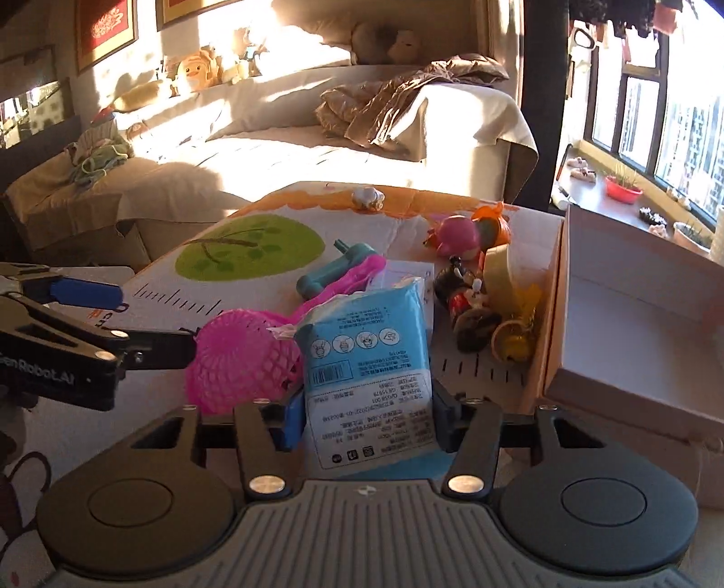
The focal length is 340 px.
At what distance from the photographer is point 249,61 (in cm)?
122.6

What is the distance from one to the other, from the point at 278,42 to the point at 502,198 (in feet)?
4.113

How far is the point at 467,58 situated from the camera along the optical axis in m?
0.848

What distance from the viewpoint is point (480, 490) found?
54 mm

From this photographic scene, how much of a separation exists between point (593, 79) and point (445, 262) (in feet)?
13.705

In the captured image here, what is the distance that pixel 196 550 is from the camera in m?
0.037

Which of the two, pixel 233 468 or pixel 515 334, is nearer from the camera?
pixel 233 468

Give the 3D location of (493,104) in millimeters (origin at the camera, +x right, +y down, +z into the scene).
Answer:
(319, -507, 696)

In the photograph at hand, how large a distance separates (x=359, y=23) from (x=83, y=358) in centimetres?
166.9

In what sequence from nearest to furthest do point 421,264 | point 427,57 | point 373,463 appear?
point 373,463 < point 421,264 < point 427,57

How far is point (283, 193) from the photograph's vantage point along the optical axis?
444 mm

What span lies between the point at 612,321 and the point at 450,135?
70.2 cm

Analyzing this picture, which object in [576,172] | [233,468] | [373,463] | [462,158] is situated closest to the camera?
[373,463]

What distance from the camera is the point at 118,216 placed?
101.0cm

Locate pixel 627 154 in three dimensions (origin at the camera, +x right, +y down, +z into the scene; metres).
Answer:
(2.576, -1.496, 2.338)

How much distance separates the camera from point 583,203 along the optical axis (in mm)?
1863

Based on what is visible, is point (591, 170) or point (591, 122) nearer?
point (591, 170)

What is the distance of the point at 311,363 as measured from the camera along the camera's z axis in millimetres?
120

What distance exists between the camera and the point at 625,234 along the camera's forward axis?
22.8 cm

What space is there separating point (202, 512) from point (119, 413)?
0.183 metres

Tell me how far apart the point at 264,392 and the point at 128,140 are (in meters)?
1.935

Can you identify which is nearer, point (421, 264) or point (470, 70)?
point (421, 264)

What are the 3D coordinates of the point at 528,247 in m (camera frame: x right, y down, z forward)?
(0.162, -0.059, 0.307)
